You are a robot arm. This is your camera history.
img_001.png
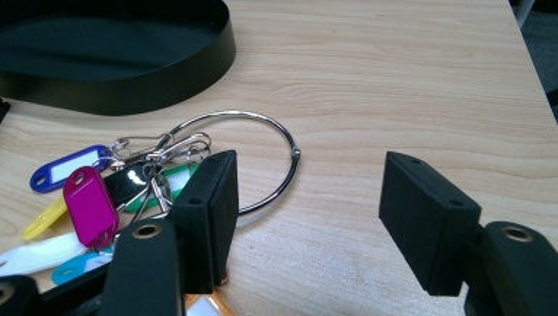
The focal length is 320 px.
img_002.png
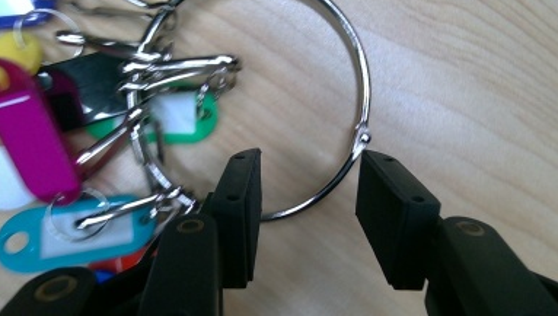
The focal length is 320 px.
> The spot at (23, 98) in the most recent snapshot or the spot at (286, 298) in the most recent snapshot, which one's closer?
The spot at (23, 98) in the most recent snapshot.
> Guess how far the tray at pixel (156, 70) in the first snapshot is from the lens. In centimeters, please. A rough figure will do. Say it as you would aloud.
Twenty-one centimetres.
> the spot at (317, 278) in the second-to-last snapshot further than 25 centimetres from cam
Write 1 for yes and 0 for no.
0
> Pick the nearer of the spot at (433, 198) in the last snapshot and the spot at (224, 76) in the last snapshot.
The spot at (433, 198) in the last snapshot.
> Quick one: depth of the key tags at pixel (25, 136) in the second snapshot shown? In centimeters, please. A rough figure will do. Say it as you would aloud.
Ten centimetres.
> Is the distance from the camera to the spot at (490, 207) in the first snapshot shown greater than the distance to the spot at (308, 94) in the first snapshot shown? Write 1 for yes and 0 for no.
0
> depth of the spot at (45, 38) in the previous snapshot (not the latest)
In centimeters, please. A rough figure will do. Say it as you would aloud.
Thirty-three centimetres.
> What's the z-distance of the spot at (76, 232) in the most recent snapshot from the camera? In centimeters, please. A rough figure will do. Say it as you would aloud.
Eleven centimetres.
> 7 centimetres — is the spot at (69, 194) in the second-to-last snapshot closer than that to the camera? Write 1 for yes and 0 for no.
0
